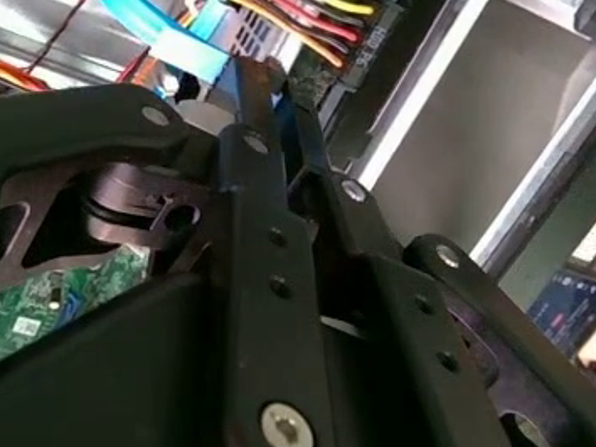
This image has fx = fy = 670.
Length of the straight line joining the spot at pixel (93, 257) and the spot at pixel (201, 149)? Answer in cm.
2.8 cm
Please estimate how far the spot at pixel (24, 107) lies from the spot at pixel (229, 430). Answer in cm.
5.6 cm
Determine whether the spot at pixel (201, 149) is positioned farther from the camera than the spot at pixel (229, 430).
yep
